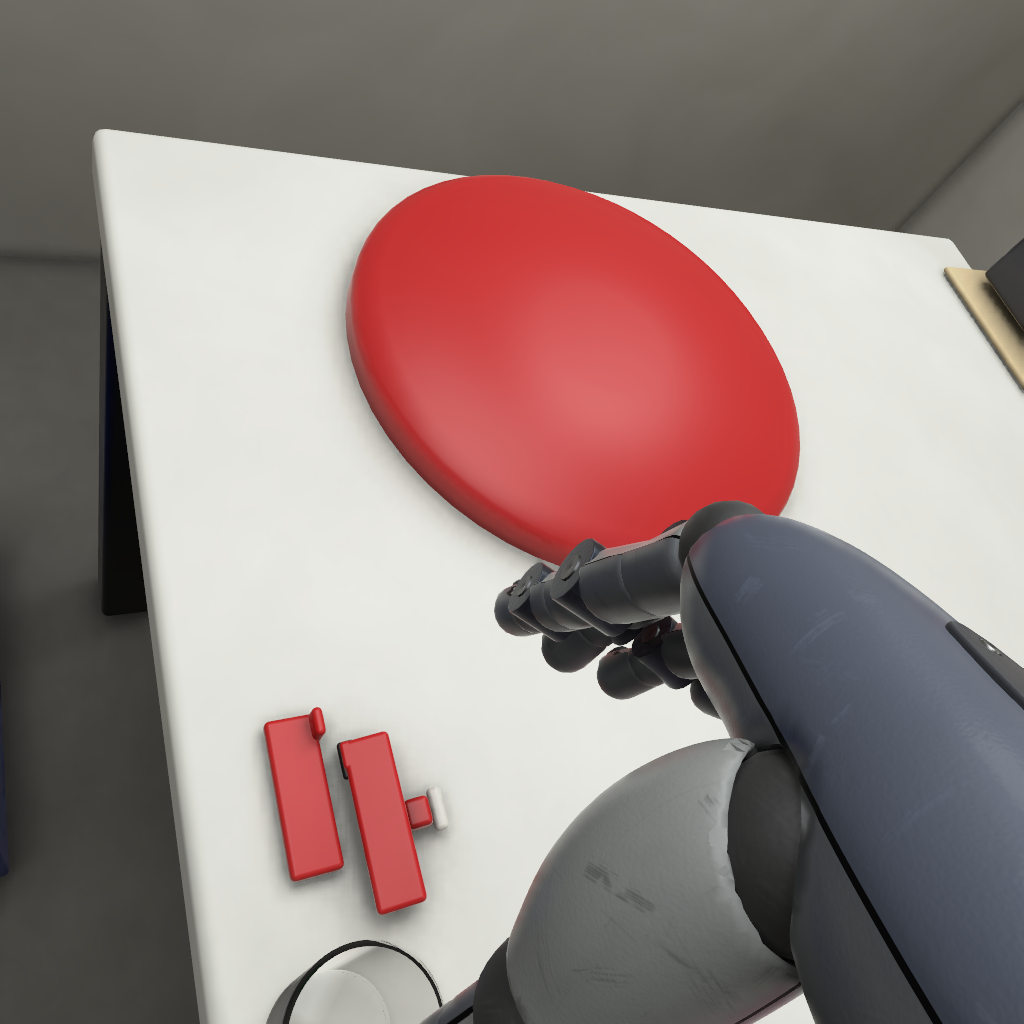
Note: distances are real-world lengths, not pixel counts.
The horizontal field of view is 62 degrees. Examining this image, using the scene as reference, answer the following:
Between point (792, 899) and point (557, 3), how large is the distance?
1507 millimetres

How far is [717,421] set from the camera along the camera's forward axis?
700 mm

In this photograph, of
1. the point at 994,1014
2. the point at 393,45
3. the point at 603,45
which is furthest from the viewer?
the point at 603,45

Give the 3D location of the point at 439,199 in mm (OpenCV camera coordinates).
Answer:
(-60, -260, 710)

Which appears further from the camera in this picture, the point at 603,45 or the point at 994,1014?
the point at 603,45

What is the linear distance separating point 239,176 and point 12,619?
2.554ft

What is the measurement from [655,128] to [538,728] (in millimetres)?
1412

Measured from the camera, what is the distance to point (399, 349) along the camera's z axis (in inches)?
23.89

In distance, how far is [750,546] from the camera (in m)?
0.123

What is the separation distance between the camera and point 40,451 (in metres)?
1.292

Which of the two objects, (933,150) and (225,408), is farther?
(933,150)

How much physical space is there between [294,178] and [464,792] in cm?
51.1

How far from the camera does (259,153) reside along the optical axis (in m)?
0.706

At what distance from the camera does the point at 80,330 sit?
56.13 inches

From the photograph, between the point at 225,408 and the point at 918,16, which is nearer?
the point at 225,408

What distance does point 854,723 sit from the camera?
0.089 meters

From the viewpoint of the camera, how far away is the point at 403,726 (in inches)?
19.81

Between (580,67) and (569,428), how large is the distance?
108.1cm

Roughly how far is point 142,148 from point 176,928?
893mm

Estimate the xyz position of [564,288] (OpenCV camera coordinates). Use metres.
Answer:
(0.044, -0.186, 0.709)

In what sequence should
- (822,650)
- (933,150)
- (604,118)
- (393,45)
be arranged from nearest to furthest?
(822,650) → (393,45) → (604,118) → (933,150)

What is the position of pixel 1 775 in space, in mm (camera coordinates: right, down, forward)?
(-602, 311, 1006)

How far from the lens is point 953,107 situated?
181.8cm
